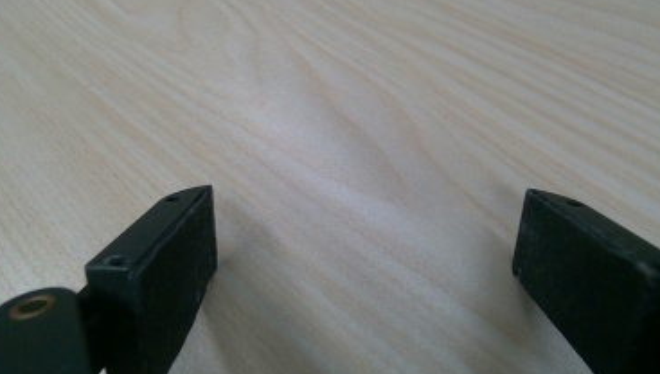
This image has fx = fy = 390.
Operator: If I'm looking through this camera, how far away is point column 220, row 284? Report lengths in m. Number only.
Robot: 0.101
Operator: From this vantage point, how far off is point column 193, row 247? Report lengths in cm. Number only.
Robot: 7.7
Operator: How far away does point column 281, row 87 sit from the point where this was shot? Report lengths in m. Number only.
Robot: 0.133
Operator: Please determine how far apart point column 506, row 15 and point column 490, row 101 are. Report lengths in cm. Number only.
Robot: 4.6
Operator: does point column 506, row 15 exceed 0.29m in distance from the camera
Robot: nope
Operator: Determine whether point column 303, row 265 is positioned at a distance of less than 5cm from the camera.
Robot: nope
